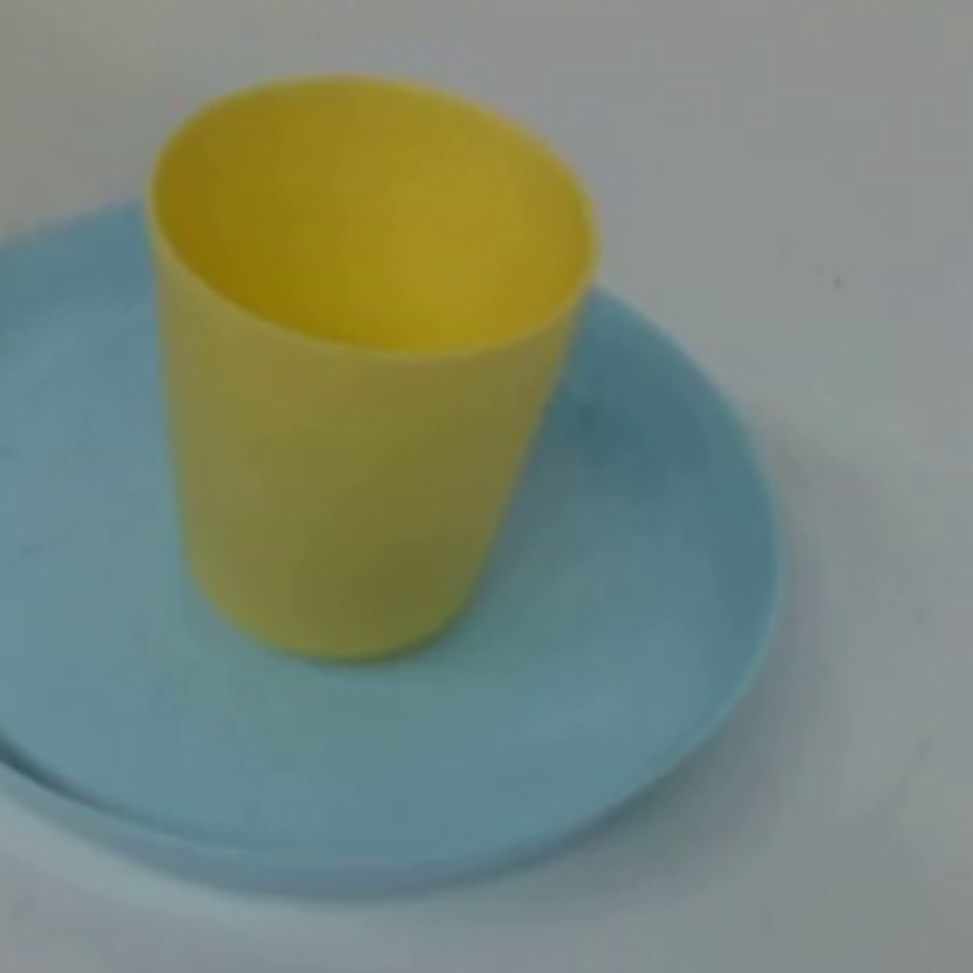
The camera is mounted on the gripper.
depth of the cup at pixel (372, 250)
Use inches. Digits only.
15
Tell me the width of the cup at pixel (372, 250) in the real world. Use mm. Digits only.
65
